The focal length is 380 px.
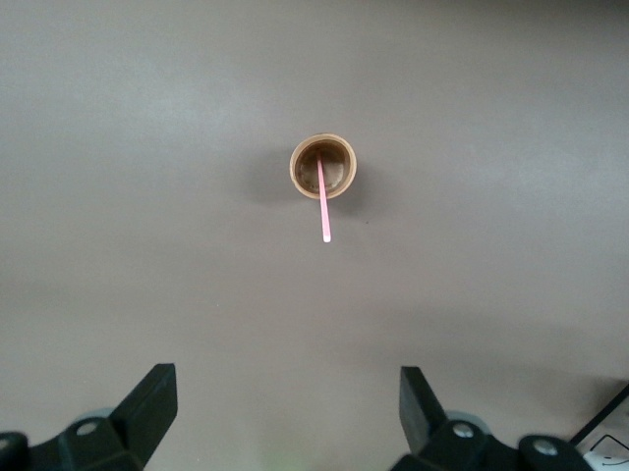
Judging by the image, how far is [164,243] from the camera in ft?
1.99

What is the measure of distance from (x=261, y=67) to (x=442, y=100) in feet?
0.92

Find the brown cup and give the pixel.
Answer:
(327, 165)

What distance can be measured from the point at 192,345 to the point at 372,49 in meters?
0.55

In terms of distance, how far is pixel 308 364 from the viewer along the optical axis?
2.070 ft

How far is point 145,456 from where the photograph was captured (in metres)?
0.12

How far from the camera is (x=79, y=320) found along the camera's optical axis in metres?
0.62

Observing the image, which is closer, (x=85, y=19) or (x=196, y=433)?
(x=85, y=19)

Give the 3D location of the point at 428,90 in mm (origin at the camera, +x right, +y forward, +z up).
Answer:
(171, 578, 224)

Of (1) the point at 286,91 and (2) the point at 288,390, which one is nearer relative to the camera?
(1) the point at 286,91

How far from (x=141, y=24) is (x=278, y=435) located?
27.30 inches

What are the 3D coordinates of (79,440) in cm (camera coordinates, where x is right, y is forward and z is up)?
(-6.3, 10.0, -5.4)

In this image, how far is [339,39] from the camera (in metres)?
0.57

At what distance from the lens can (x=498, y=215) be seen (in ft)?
1.98

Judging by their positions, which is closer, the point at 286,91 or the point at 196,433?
the point at 286,91

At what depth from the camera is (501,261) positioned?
24.05 inches

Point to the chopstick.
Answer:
(323,200)

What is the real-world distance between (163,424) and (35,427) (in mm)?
707

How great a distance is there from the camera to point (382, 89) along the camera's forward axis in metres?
0.58
